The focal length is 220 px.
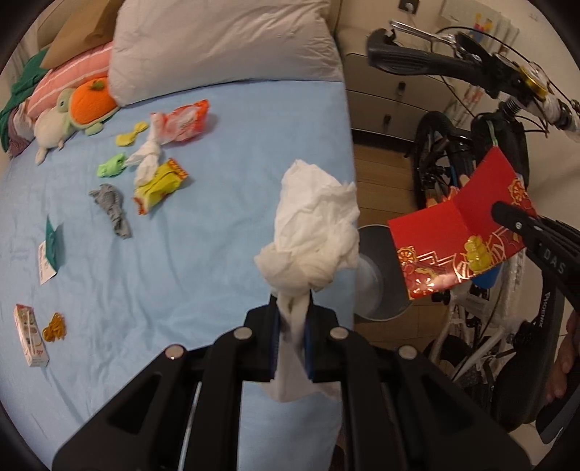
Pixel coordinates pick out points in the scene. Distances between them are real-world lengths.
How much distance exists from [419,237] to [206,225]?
245 mm

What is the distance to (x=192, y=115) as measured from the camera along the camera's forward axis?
0.904 feet

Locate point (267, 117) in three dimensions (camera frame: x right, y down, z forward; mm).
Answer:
(-40, -198, 334)

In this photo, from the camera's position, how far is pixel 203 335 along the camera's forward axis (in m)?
0.216

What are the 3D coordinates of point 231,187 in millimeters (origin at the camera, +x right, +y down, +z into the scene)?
(-79, -64, 282)

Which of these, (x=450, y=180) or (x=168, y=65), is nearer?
(x=168, y=65)

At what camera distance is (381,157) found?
37.11 inches

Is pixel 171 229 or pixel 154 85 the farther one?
pixel 154 85

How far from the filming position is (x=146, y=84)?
1.009 ft

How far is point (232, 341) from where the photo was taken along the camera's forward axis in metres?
0.069

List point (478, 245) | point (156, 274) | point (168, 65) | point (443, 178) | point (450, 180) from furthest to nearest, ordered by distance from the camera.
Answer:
1. point (443, 178)
2. point (450, 180)
3. point (168, 65)
4. point (156, 274)
5. point (478, 245)

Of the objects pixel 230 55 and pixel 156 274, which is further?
pixel 230 55

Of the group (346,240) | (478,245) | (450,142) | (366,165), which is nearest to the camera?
(346,240)

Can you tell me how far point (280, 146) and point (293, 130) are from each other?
0.141 ft

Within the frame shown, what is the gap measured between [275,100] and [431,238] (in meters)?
0.344

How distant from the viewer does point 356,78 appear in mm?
595

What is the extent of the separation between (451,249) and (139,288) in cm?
36.0

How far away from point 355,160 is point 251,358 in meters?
0.983

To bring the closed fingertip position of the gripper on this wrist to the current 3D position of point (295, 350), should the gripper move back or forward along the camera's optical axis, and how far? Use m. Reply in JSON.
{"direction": "back", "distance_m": 0.033}

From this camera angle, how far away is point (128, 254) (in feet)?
0.800

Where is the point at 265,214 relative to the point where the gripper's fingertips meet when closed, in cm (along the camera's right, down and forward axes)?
(-3.1, -6.1, 13.9)

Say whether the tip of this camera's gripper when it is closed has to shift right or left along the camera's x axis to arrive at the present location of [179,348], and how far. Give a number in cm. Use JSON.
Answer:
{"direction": "left", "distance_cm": 3.8}

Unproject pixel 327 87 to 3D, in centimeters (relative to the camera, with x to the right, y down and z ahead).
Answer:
(7.7, -31.2, 38.8)

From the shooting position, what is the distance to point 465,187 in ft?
0.548

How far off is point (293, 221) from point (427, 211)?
0.180m

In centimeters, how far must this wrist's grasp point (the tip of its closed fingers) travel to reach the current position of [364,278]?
64.1

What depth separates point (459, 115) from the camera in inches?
23.43
